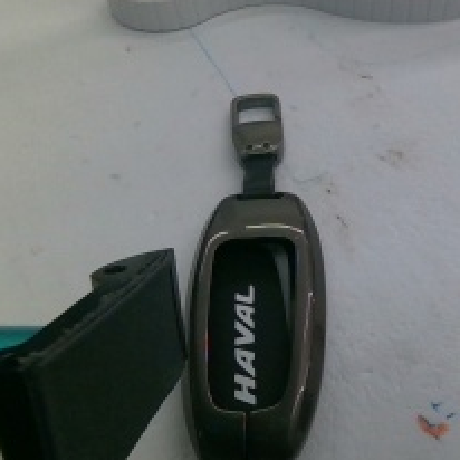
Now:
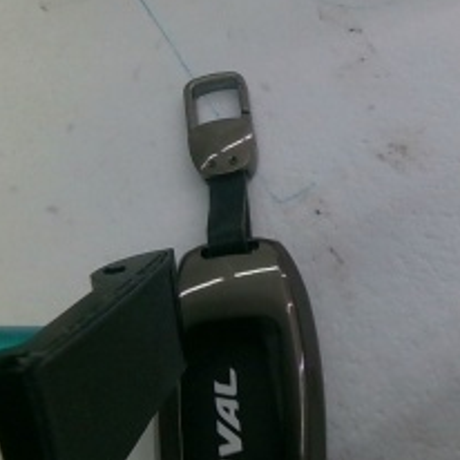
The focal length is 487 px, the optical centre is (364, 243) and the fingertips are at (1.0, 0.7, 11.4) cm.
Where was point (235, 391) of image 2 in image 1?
[252, 301]
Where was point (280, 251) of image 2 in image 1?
[299, 203]
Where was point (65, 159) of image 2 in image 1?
[131, 144]
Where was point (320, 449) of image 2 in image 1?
[319, 358]
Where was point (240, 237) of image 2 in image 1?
[268, 190]
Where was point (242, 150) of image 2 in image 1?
[274, 140]
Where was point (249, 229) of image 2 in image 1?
[274, 189]
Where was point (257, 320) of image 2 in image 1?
[279, 240]
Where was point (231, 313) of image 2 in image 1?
[257, 235]
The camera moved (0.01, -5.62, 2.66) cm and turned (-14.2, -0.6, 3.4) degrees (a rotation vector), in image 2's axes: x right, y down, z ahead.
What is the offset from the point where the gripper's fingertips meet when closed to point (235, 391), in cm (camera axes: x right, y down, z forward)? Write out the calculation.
Match in image 1: (252, 301)
Lens distortion: small
With the camera's turn undone = (252, 301) rotated by (14.2, 0.6, -3.4) degrees = (257, 186)
Shift in y = 186 - 391 = -205 px
Pixels from centre = 186 - 243 = -57 px
Depth = (focal length * move down - pixels from centre * move ahead) / shift = (487 * (-5.62) - (-57) * 2.66) / (-205) = (-2736.94 - (-151.62)) / (-205) = -2585.32 / (-205) = 12.6 cm
Right of the camera = (x - centre x) * depth / focal length = (235 - 364) * 12.6 / 487 = -3.3 cm
Down from the camera = (y - centre y) * depth / focal length = (391 - 243) * 12.6 / 487 = 3.8 cm
Offset = (right, down, depth) - fingertips = (-3.3, 3.8, 12.6) - (1.0, 0.7, 11.4) = (-4.3, 3.1, 1.2) cm
Between the fingers? no
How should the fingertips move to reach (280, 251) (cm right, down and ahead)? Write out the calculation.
Match in image 1: (299, 203)
Lens distortion: small
With the camera's turn undone = (299, 203) rotated by (14.2, 0.6, -3.4) degrees = (295, 81)
Shift in y = 81 - 251 = -170 px
Pixels from centre = 81 - 243 = -162 px
Depth = (focal length * move down - pixels from centre * move ahead) / shift = (487 * (-5.62) - (-162) * 2.66) / (-170) = (-2736.94 - (-430.92)) / (-170) = -2306.02 / (-170) = 13.6 cm
Right of the camera = (x - centre x) * depth / focal length = (280 - 364) * 13.6 / 487 = -2.3 cm
Down from the camera = (y - centre y) * depth / focal length = (251 - 243) * 13.6 / 487 = 0.2 cm
Offset = (right, down, depth) - fingertips = (-2.3, 0.2, 13.6) - (1.0, 0.7, 11.4) = (-3.3, -0.5, 2.2) cm
Between the fingers? no
